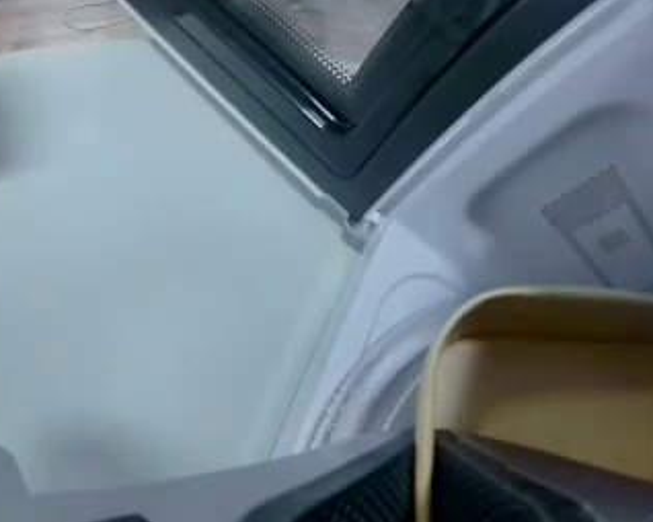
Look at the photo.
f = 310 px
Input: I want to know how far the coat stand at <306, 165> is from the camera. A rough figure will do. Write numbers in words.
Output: Coat stand not found.
Input: What's the spatial distance between point <313, 165> and point <152, 333>? A rough figure will do. Write numbers in words.
Output: Fourteen centimetres.
Input: If you measured from the camera, would point <615, 309> or point <235, 451> be closer?
Output: Point <615, 309>.
Input: Find a food container and give the pixel.
Output: <596, 405>
